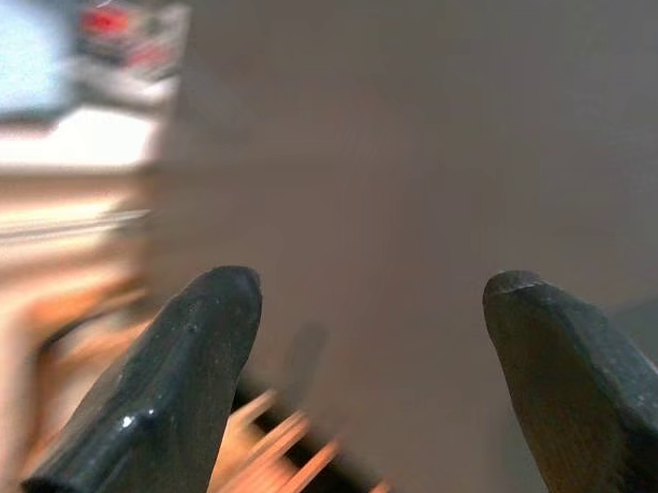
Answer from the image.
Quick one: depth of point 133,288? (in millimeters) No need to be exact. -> 399
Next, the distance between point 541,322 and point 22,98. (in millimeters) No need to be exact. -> 369
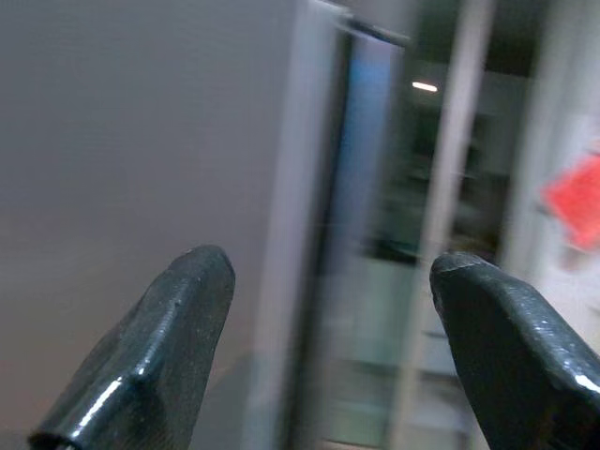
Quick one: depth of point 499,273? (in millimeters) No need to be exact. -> 79
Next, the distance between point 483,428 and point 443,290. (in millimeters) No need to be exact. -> 29
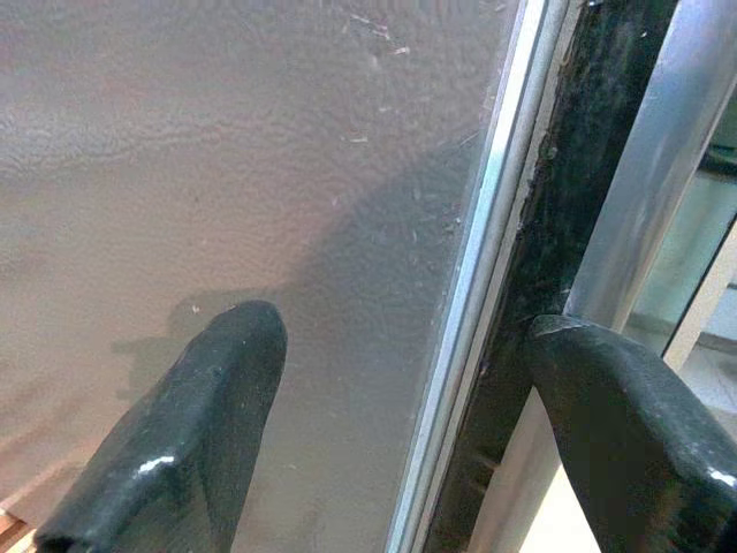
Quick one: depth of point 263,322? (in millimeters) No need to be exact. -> 92
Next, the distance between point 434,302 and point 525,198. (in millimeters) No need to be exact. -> 33
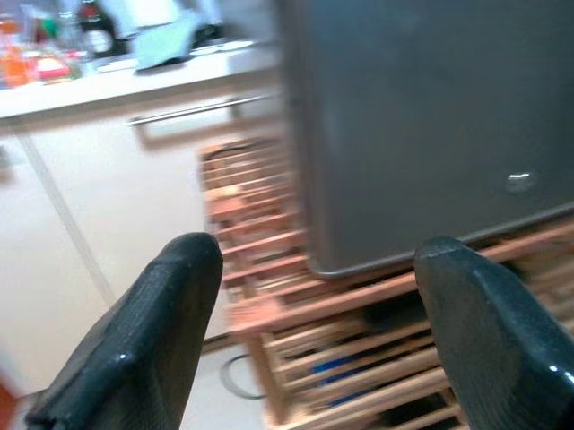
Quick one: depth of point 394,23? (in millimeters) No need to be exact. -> 242
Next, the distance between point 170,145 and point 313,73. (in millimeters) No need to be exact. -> 524
